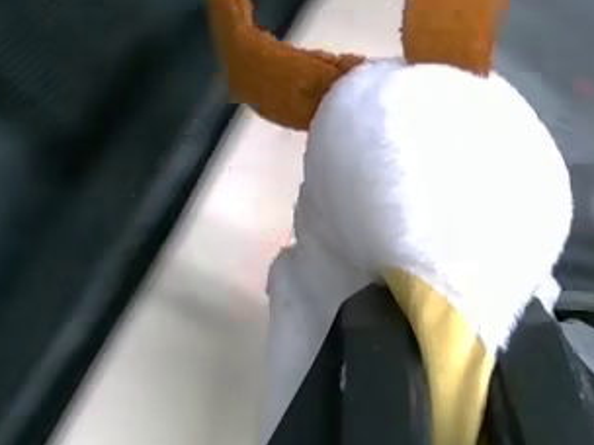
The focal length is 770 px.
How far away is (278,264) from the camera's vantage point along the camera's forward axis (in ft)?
0.378

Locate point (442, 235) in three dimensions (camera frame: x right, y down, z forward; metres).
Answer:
(0.014, 0.001, 0.075)

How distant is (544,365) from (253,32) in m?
0.065

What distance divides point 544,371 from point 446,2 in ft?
0.134

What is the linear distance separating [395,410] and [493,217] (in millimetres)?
23

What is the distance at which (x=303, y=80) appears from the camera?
0.102 m

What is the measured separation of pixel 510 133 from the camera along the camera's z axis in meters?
0.080

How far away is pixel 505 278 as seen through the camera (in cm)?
7.4

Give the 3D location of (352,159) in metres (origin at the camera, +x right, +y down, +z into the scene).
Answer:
(0.006, -0.007, 0.081)

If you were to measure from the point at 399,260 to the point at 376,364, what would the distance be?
0.012 m

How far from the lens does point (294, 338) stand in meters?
0.106

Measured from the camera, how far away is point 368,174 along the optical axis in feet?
0.260

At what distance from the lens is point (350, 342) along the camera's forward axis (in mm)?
71

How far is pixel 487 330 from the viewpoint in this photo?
2.75 inches

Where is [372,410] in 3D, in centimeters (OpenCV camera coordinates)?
(0.6, 1.6, 6.5)

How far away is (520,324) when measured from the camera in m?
0.072
